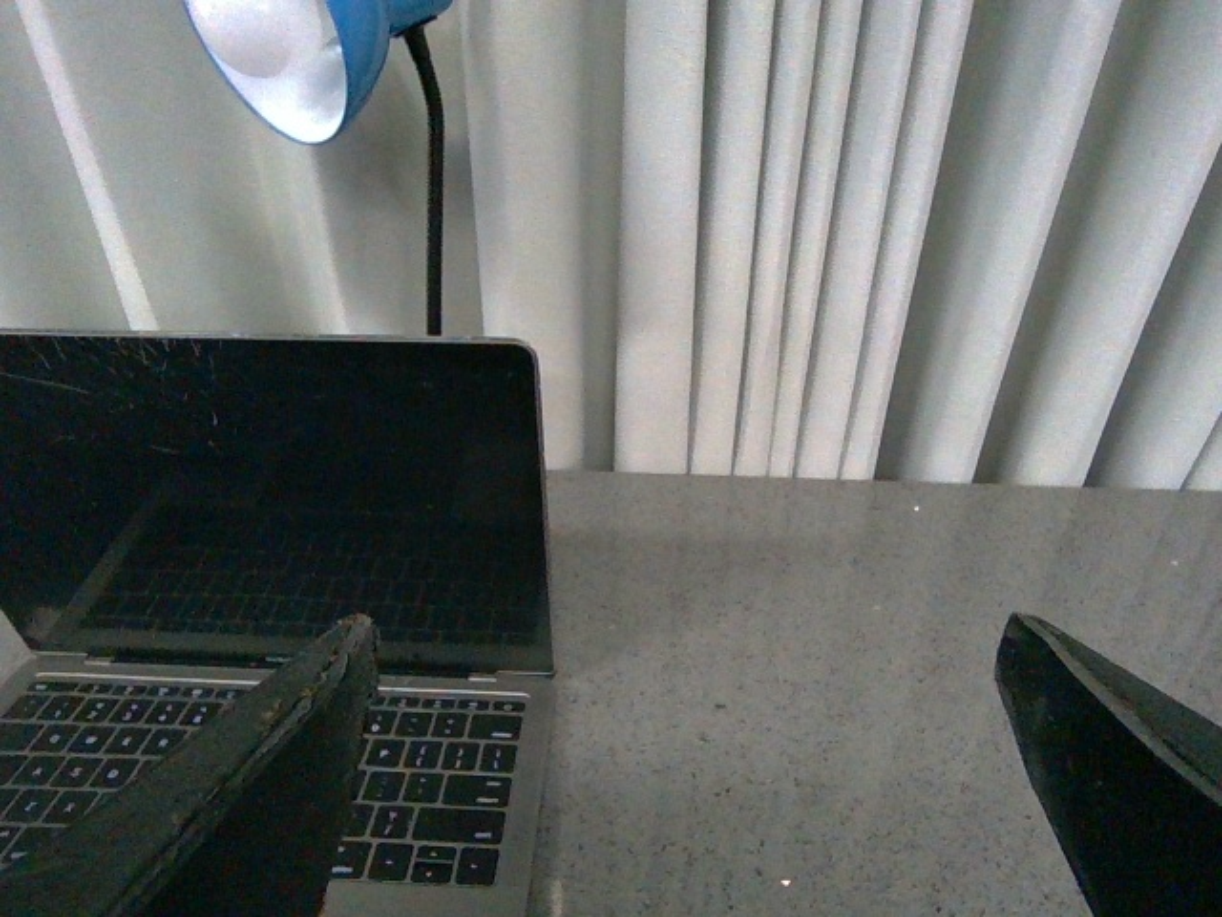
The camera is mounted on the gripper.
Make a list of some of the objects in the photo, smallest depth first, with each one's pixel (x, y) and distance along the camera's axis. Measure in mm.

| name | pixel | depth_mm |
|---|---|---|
| silver laptop | [445, 417] | 328 |
| blue lamp | [308, 67] | 365 |
| white curtain | [928, 239] | 545 |

